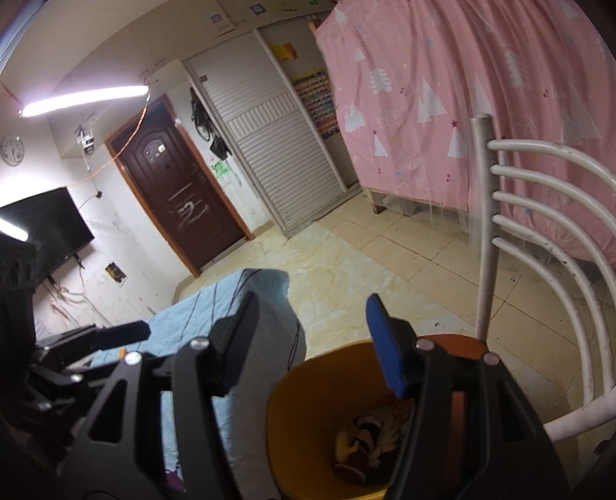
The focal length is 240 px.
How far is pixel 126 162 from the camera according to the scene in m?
1.99

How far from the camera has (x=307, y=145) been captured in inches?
80.88

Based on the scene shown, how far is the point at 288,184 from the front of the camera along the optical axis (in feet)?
6.91

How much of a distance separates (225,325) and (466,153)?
1.10 metres

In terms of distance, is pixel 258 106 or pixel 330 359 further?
pixel 258 106

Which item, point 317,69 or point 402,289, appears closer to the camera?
point 402,289

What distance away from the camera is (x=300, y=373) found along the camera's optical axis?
1.006 ft

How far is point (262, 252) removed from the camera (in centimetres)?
230.4

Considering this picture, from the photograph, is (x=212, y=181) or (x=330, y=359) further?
(x=212, y=181)

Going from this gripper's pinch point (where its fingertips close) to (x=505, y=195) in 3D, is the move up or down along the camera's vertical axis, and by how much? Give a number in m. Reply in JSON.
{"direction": "up", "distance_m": 0.096}

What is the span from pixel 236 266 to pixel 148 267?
3.463 feet

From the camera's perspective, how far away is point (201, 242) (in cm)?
260.7

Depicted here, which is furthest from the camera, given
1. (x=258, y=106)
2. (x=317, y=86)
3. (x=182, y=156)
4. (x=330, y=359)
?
(x=182, y=156)

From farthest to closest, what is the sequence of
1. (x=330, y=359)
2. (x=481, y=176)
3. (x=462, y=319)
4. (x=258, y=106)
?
(x=258, y=106) → (x=462, y=319) → (x=330, y=359) → (x=481, y=176)

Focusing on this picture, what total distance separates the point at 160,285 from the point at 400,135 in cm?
265.1

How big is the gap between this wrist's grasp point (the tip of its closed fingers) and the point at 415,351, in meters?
0.07

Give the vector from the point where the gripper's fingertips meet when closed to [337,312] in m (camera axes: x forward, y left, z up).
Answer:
(1.110, -0.136, -0.340)

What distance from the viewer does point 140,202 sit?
2131mm

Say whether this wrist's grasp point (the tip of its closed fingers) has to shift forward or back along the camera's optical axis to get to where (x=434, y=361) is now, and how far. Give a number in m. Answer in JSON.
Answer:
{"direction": "back", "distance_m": 0.065}

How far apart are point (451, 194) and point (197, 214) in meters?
2.51

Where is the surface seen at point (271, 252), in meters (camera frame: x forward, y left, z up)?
(2.228, 0.387, -0.092)

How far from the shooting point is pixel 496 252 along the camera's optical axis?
28.0cm

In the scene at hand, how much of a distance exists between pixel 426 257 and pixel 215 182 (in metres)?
2.20

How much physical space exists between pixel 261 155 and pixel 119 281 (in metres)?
1.70

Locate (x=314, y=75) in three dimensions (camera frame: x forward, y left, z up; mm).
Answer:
(1890, -25, 1619)

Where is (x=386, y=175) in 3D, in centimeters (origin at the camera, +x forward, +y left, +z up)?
(142.3, -47.6, 42.4)

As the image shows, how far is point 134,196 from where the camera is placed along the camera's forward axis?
6.873 ft
